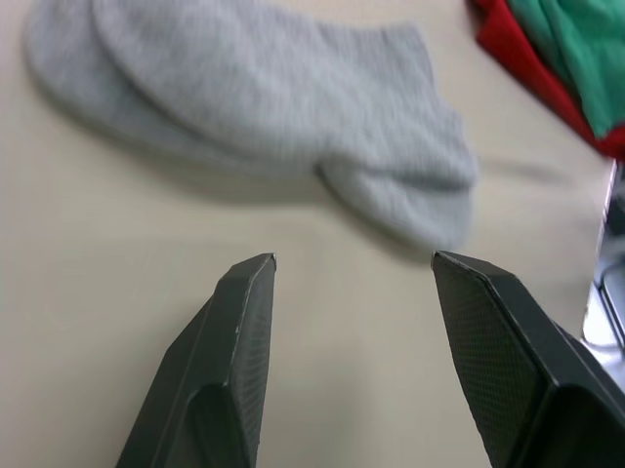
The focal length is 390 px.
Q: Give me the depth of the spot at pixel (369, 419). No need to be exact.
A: From the viewpoint of this photo, the spot at pixel (369, 419) is 105mm away.
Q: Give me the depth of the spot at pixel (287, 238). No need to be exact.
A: From the viewpoint of this photo, the spot at pixel (287, 238) is 126mm away.
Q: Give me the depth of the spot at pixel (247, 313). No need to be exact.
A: From the viewpoint of this photo, the spot at pixel (247, 313) is 68mm away.
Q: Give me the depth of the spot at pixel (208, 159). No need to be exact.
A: From the viewpoint of this photo, the spot at pixel (208, 159) is 120mm away.
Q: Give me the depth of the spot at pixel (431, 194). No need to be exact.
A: From the viewpoint of this photo, the spot at pixel (431, 194) is 173mm away.
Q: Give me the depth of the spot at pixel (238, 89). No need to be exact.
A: From the viewpoint of this photo, the spot at pixel (238, 89) is 118mm away.
